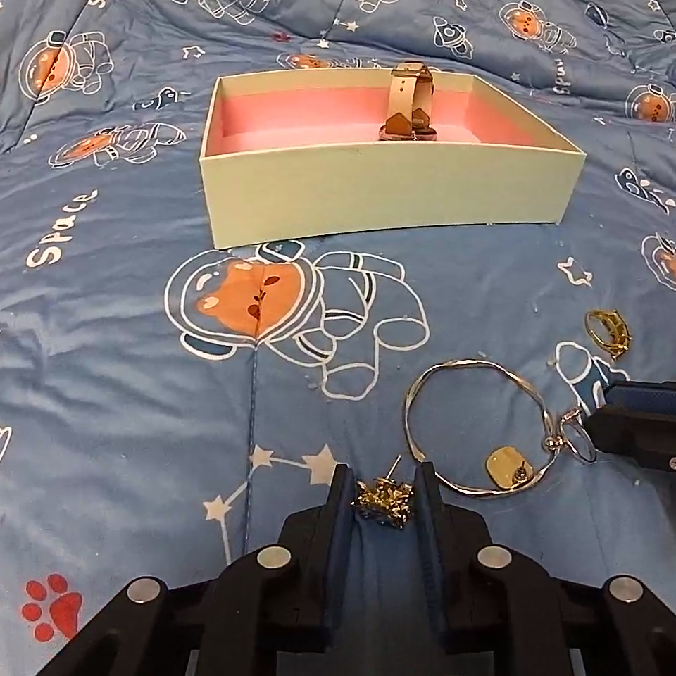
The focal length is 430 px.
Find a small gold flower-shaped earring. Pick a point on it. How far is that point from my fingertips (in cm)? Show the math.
Where the fingertips would meet: at (386, 477), depth ≈ 13.1 cm
Small gold flower-shaped earring: at (384, 502), depth ≈ 11.3 cm
Forward = object depth − fingertip depth = 11.3 − 13.1 = -1.8 cm
Right of the fingertips ≈ 0.0 cm
Down from the fingertips ≈ 0.2 cm
Distance = √(forward² + right² + down²) = √((-1.8)² + 0.0² + 0.2²) = 1.8 cm
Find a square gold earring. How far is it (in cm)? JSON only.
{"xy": [503, 464], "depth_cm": 13.0}
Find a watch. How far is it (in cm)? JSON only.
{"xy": [408, 108], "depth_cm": 24.4}
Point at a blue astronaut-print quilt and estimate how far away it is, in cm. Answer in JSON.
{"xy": [36, 312], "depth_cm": 14.5}
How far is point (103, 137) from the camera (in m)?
0.261
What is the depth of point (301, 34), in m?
0.403
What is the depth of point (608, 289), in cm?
19.9
